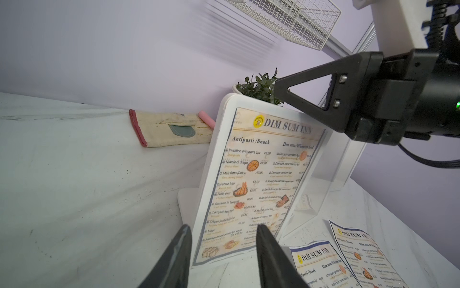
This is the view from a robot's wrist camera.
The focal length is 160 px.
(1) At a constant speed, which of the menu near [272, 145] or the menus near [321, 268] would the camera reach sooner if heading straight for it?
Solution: the menu
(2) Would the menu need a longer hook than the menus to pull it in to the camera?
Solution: no
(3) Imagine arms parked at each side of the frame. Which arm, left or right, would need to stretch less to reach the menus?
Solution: right
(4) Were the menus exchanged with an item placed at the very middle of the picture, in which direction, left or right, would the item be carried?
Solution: right
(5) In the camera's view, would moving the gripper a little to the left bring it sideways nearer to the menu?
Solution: no
